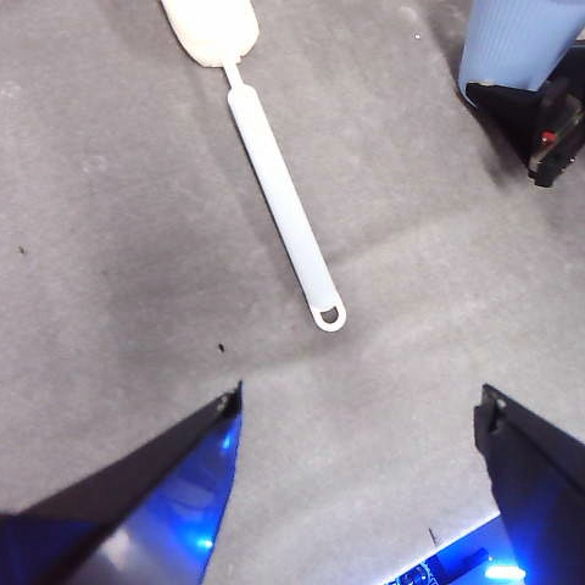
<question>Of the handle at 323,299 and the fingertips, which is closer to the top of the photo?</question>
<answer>The handle at 323,299 is closer to the top edge than the fingertips.</answer>
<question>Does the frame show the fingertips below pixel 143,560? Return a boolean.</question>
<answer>False.</answer>
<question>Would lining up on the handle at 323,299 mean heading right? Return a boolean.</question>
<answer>False</answer>
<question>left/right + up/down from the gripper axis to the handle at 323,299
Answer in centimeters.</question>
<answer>Aligning the claw with the handle at 323,299 in gripper coordinates takes 2.3 centimeters left and 4.9 centimeters down.</answer>
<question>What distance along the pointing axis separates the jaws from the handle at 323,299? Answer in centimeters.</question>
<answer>The forward offset of the handle at 323,299 from the gripper's fingertips along the gripper's pointing direction is 19.7 centimeters.</answer>
